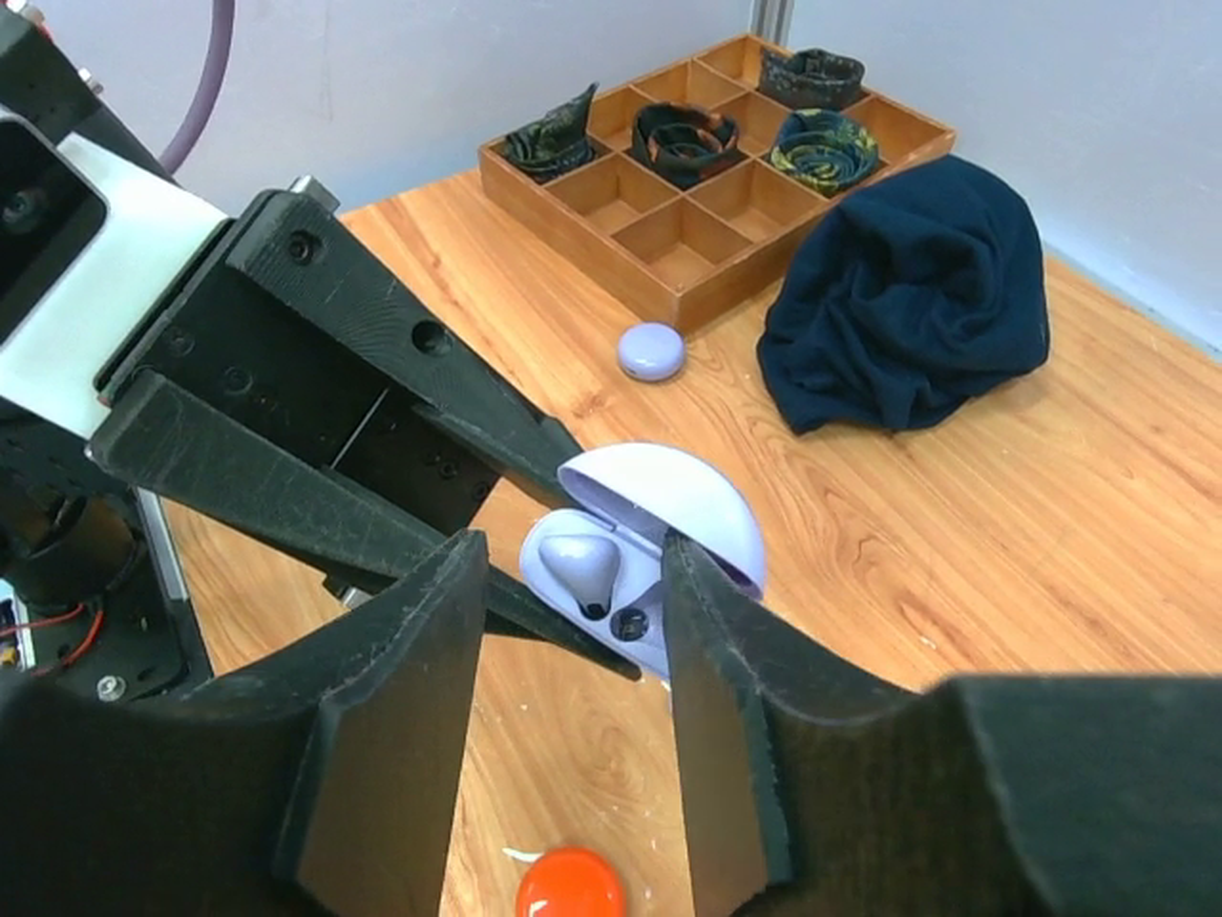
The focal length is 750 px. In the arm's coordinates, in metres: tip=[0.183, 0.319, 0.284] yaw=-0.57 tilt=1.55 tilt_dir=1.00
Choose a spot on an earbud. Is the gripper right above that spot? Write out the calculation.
Earbud: pixel (583, 562)
Where the gripper would land: (573, 553)
Error right in the image: about 0.002 m
Error up in the image: about -0.003 m
Image right, in the arm's axes = (cos(yaw), sin(yaw)) = (cos(-0.57), sin(-0.57)) = (0.842, -0.540)
Image up, in the arm's axes = (-sin(yaw), cos(yaw)) = (0.540, 0.842)
Move = error right * image right + error up * image up = 0.002 * (0.842, -0.540) + (-0.003) * (0.540, 0.842) = (0.000, -0.004) m
New position = tip + move = (0.183, 0.319) + (0.000, -0.004) = (0.183, 0.315) m
Length of the move = sqrt(0.000^2 + (-0.004)^2) = 0.004 m
Lined up (within 0.02 m)? 0.004 < 0.02, so yes
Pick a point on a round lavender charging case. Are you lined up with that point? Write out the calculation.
Round lavender charging case: pixel (638, 491)
Where the gripper would land: (573, 553)
Error right in the image: about 0.012 m
Error up in the image: about 0.004 m
Image right, in the arm's axes = (cos(yaw), sin(yaw)) = (cos(-0.57), sin(-0.57)) = (0.842, -0.540)
Image up, in the arm's axes = (-sin(yaw), cos(yaw)) = (0.540, 0.842)
Move = error right * image right + error up * image up = 0.012 * (0.842, -0.540) + 0.004 * (0.540, 0.842) = (0.012, -0.003) m
New position = tip + move = (0.183, 0.319) + (0.012, -0.003) = (0.195, 0.316) m
Length of the move = sqrt(0.012^2 + (-0.003)^2) = 0.012 m
Lined up (within 0.02 m)? 0.012 < 0.02, so yes
